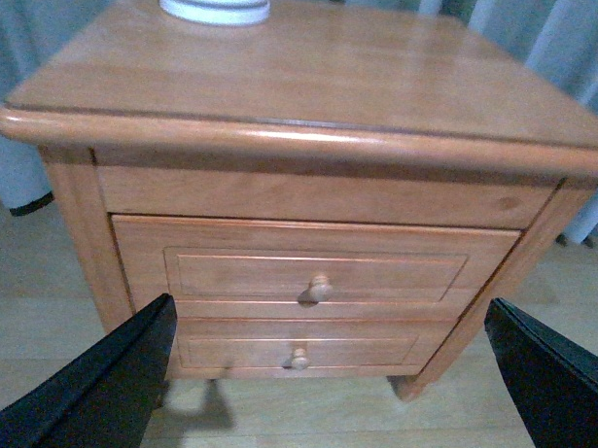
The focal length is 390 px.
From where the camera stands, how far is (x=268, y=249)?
1.116 ft

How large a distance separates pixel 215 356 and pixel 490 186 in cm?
35.5

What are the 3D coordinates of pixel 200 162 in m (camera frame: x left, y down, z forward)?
(0.069, -0.043, 0.271)

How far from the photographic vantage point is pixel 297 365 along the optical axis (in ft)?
1.520

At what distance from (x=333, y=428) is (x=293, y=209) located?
42.9 centimetres

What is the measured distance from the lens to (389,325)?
0.439m

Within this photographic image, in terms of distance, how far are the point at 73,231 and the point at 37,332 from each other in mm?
455

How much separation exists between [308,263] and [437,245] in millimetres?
118

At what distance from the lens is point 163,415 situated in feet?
1.869

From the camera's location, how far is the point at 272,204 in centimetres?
30.4

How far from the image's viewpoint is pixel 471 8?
58.7 centimetres

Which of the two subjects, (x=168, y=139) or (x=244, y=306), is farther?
(x=244, y=306)

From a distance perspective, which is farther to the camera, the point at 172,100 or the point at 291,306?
the point at 291,306

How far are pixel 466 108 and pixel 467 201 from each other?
0.252 ft

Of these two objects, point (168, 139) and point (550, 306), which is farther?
point (550, 306)

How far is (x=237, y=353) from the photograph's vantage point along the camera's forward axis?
464 millimetres

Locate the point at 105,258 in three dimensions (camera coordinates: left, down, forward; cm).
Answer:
(16.5, 2.9, 32.7)

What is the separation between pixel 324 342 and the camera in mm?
459

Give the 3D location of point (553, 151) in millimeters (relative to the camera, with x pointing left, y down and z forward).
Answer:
(-189, -54, 287)

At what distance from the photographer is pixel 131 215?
0.306m

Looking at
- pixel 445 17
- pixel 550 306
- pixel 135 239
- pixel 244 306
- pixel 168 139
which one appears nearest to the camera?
pixel 168 139

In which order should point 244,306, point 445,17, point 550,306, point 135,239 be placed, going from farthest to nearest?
point 550,306
point 445,17
point 244,306
point 135,239

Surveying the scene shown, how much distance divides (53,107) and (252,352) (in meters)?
0.338
